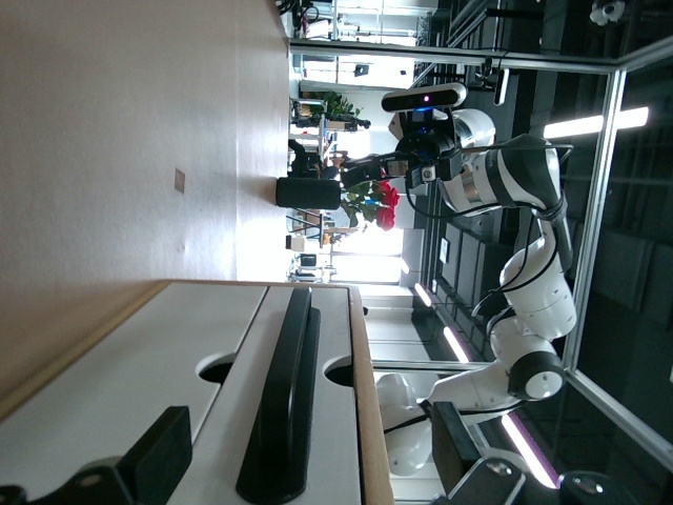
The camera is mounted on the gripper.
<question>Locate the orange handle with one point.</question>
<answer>orange handle not visible</answer>
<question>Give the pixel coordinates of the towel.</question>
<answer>no towel visible</answer>
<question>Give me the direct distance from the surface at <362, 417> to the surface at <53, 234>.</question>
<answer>22.2 centimetres</answer>
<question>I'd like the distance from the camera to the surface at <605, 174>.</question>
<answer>150.1 centimetres</answer>
